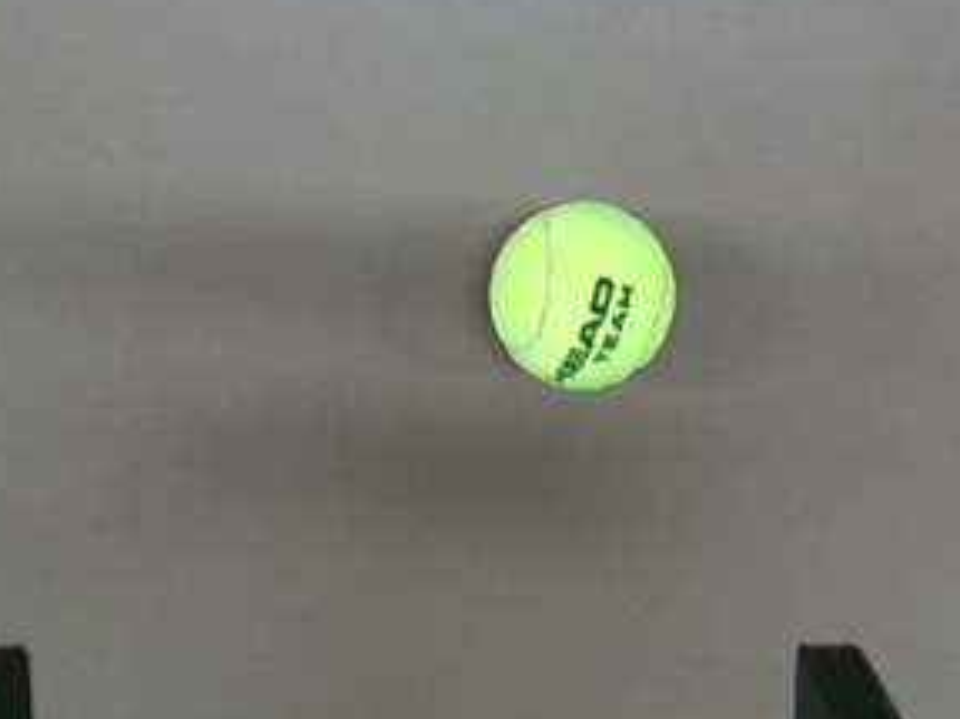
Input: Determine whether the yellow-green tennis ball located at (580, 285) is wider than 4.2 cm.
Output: Yes
